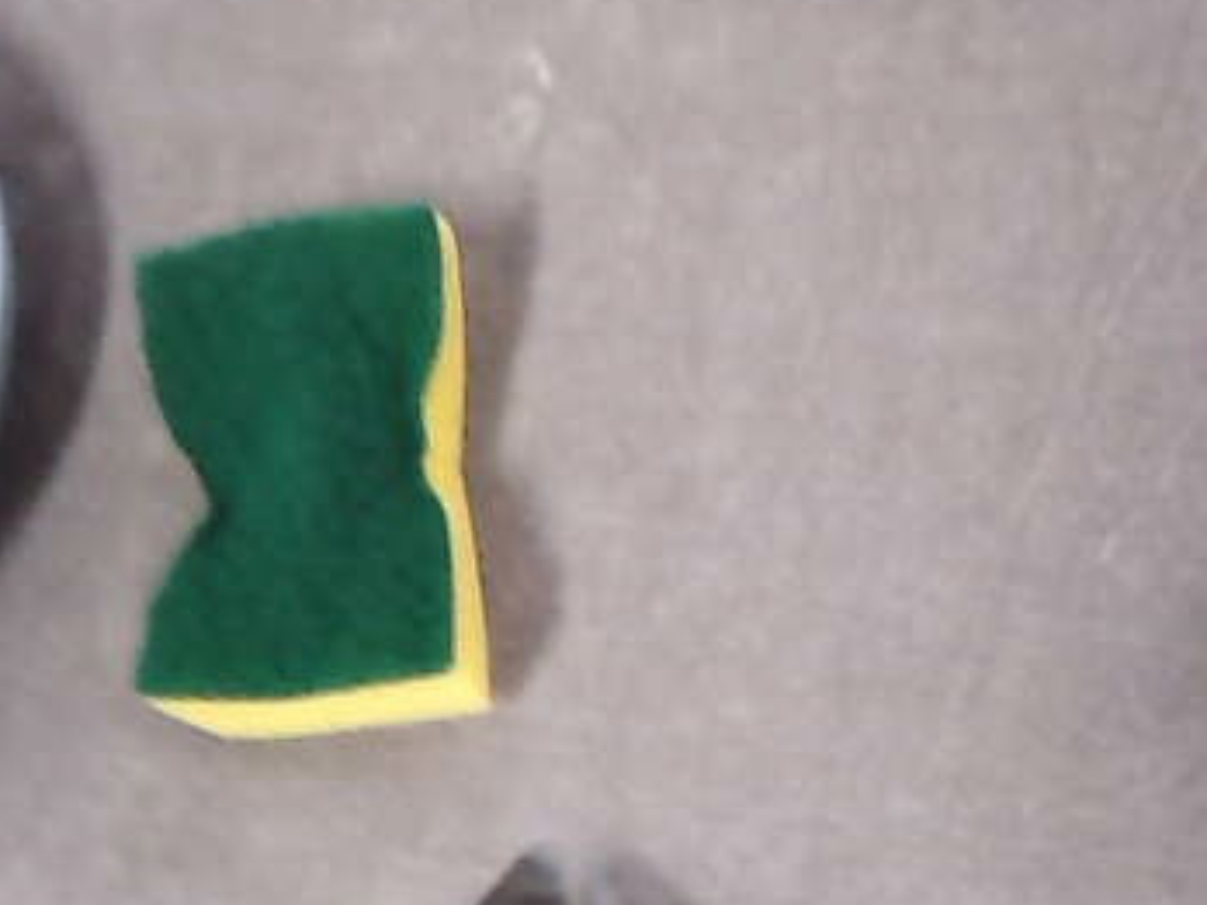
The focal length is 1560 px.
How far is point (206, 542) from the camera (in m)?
0.313
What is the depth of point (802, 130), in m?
0.326
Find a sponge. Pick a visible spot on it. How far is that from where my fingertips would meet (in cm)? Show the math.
Where the fingertips would meet: pixel (577, 883), depth ≈ 13.4 cm
Sponge: pixel (317, 605), depth ≈ 29.3 cm
Ahead = object depth − fingertip depth = 29.3 − 13.4 = 15.9 cm
Right of the fingertips ≈ -4.9 cm
Down from the fingertips ≈ -2.2 cm
Straight-line distance = √(ahead² + right² + down²) = √(15.9² + (-4.9)² + (-2.2)²) = 16.8 cm
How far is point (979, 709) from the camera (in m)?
0.289
